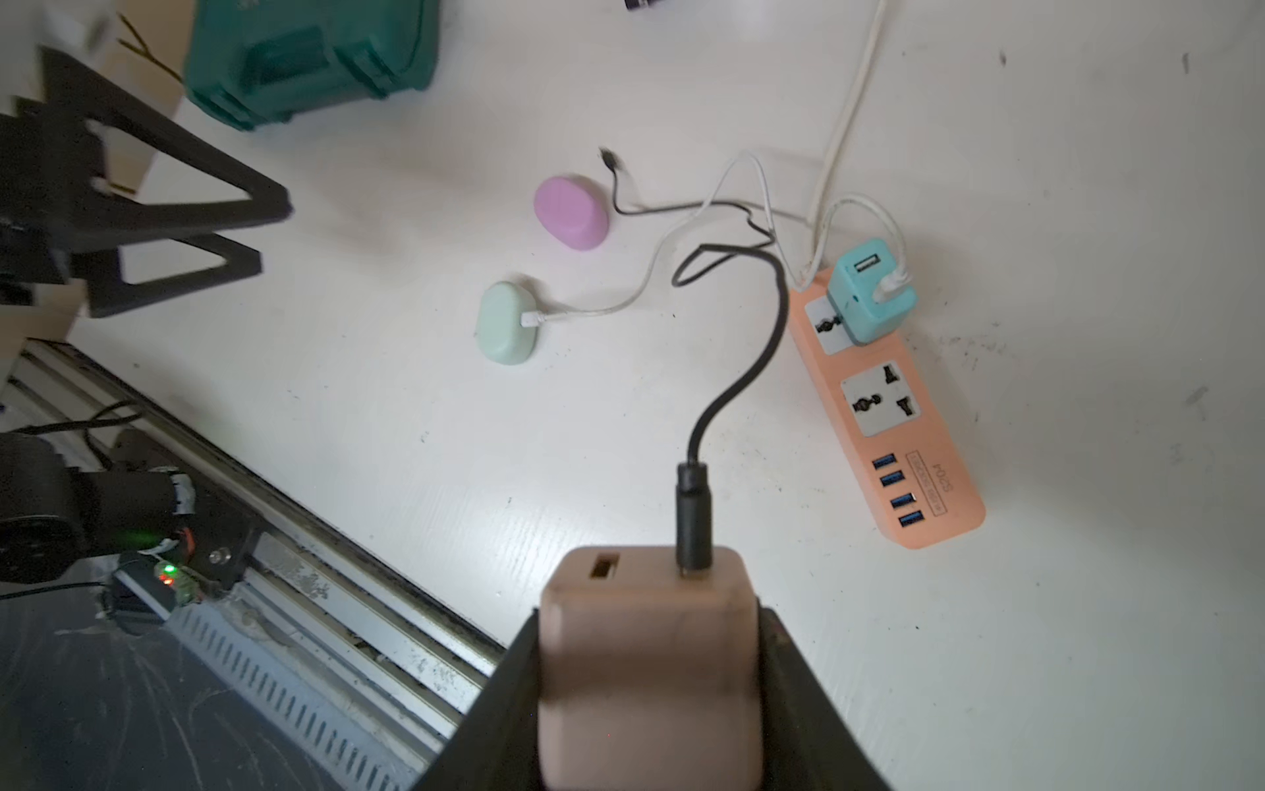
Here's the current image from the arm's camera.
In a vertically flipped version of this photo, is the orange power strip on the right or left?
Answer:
Right.
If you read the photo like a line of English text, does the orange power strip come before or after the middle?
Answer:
After.
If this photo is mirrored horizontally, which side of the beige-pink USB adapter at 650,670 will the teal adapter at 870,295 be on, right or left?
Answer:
Left.
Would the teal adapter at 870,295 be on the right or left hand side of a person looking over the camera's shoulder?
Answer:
Right.
